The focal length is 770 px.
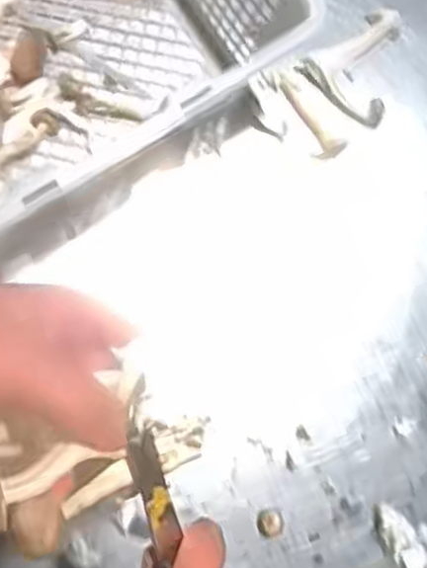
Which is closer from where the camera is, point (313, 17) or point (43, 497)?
point (43, 497)

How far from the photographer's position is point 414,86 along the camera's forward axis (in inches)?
28.35

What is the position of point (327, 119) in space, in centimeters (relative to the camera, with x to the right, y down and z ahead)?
(10.1, -14.8, 69.0)

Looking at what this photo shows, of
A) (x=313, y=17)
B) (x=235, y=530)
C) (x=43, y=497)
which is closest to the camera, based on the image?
(x=43, y=497)

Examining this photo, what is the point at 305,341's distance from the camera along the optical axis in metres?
0.68

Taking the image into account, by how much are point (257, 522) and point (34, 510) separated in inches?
13.81

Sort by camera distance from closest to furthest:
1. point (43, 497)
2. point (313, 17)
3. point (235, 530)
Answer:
point (43, 497)
point (313, 17)
point (235, 530)

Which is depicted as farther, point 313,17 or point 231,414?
point 231,414

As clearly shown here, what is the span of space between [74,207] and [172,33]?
7.21 inches

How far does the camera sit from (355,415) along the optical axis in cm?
65.9

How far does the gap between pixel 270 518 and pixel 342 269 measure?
20.8cm

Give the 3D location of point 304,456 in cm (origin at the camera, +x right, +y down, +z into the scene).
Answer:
(6.8, 13.0, 65.1)

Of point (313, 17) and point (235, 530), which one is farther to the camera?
point (235, 530)

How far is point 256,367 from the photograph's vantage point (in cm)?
67.9

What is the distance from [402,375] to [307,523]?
13.7 centimetres

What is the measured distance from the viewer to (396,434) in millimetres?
661

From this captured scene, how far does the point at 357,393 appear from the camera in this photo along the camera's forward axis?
66.4cm

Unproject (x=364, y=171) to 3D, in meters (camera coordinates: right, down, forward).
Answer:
(0.132, -0.101, 0.696)

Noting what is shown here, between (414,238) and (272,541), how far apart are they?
272 millimetres

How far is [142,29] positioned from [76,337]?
0.42 meters

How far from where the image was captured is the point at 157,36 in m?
0.67

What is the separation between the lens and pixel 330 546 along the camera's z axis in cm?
64.5

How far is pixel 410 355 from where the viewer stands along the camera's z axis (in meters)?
0.68
